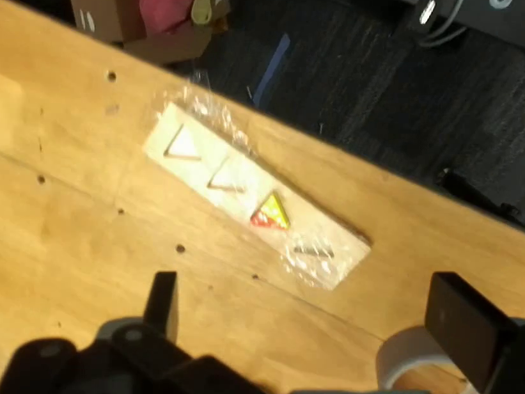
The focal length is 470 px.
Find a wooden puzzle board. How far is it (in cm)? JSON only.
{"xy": [323, 250], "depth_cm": 41.2}
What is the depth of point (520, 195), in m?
1.29
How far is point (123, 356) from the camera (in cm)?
10.8
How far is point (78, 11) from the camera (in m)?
1.15
